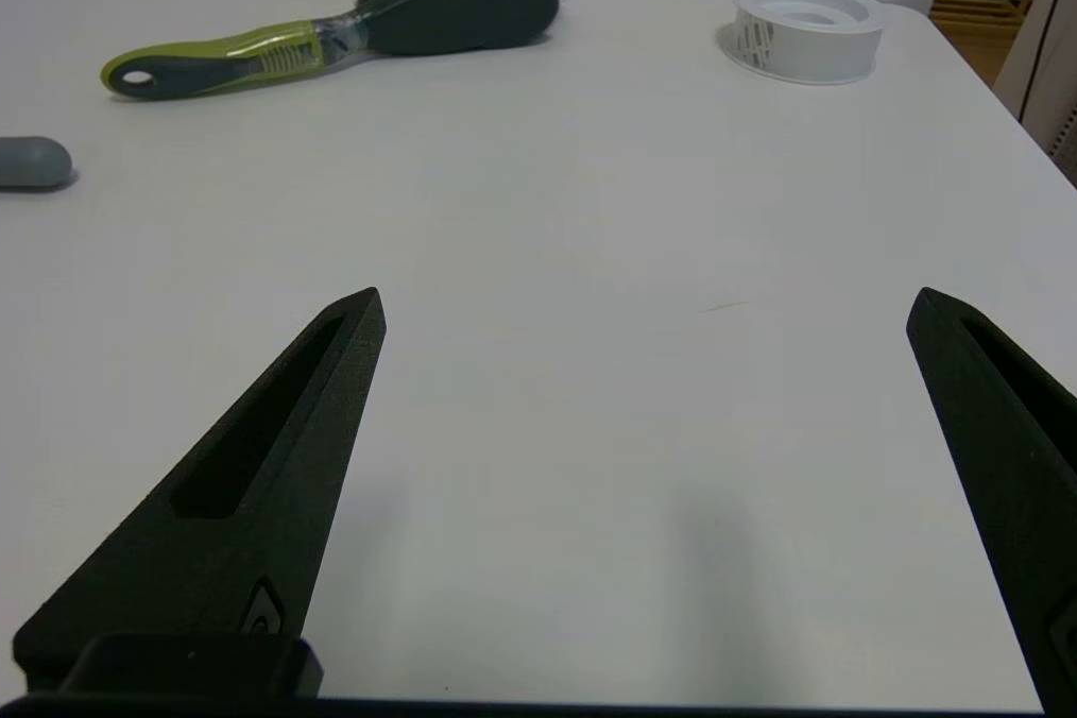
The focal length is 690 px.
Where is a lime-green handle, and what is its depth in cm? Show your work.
Position in the image: (166, 71)
Endpoints: (103, 82), (319, 45)
Size in the image = sqrt((319 - 103)^2 + (82 - 45)^2) = 219 px
Actual size ≈ 11.2 cm
Depth = focal length * actual size / size in the image = 690 * 11.2 / 219 = 35.3 cm
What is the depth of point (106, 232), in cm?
28.5
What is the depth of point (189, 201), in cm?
30.5
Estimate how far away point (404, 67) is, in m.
0.418
